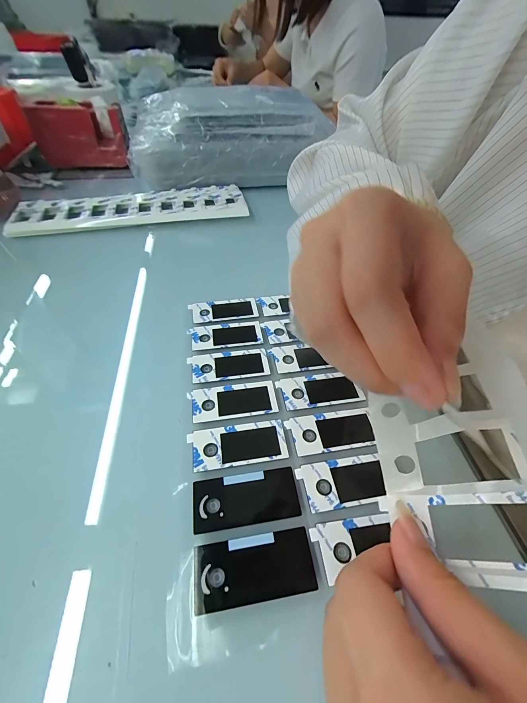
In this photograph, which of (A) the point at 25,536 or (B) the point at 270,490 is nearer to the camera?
(B) the point at 270,490

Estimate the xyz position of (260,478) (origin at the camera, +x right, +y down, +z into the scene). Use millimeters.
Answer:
(-2, 77, 179)

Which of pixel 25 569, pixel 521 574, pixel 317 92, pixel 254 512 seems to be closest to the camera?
pixel 521 574

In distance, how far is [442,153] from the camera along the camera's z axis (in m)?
0.224

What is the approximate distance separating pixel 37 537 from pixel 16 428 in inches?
15.45

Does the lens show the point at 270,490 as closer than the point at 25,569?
Yes

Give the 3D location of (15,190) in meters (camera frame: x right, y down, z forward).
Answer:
(-0.345, -0.224, 0.413)

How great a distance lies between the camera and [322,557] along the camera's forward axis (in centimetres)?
15.3

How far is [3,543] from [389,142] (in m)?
1.505

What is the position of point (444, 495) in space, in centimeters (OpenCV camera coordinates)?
(8.3, 6.6, 13.6)

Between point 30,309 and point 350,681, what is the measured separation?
1277 mm

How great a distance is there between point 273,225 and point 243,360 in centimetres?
30.6

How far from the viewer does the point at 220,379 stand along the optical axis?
22.4 cm

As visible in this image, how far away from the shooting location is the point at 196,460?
0.184 m

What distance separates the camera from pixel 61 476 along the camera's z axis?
109.8 cm

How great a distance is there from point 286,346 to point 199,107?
357mm

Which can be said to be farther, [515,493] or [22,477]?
[22,477]

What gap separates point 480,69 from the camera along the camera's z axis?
0.620 feet

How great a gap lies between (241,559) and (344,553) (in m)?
0.054

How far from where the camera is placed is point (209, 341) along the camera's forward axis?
24.9cm

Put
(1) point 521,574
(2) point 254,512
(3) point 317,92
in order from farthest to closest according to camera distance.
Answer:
(3) point 317,92, (2) point 254,512, (1) point 521,574

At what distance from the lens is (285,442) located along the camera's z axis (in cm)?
19.3

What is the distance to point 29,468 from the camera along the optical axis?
1.072 metres
